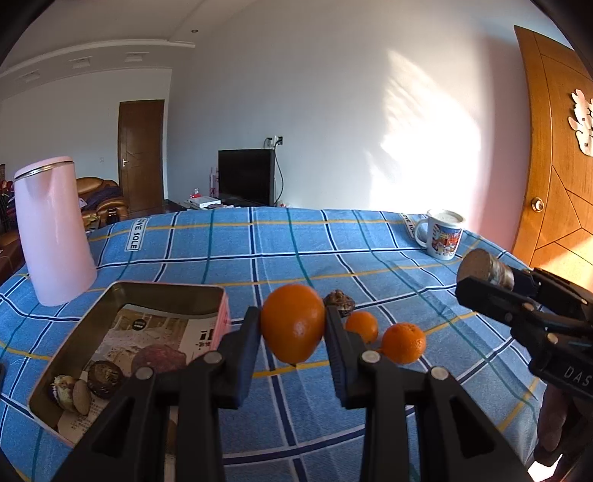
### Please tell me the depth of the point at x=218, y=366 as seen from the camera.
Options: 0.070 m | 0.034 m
0.070 m

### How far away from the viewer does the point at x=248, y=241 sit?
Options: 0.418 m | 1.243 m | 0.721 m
0.418 m

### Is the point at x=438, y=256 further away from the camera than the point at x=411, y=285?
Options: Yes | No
Yes

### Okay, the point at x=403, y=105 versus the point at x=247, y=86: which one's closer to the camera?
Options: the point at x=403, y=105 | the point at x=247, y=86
the point at x=403, y=105

